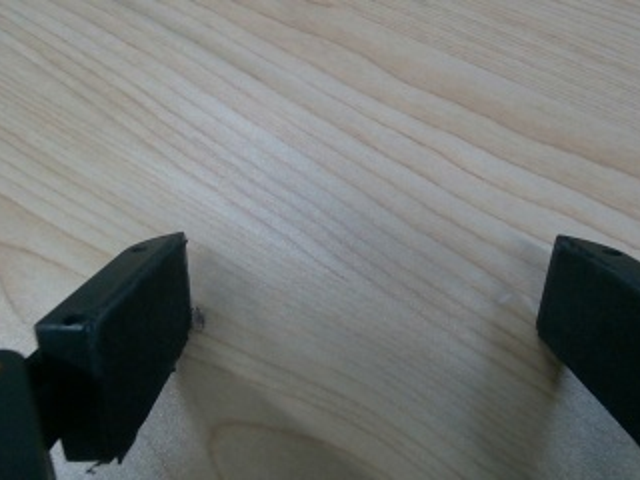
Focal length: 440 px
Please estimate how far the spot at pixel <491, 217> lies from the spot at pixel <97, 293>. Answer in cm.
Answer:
~9.5 cm
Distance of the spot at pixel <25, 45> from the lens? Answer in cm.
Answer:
It's 14.7 cm away.
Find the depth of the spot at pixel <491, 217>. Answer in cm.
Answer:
Its depth is about 11.6 cm.
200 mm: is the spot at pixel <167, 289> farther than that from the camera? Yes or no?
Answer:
No.
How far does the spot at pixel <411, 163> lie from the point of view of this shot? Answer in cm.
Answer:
Close to 12.4 cm.
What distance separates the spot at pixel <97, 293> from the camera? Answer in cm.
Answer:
Close to 6.7 cm.
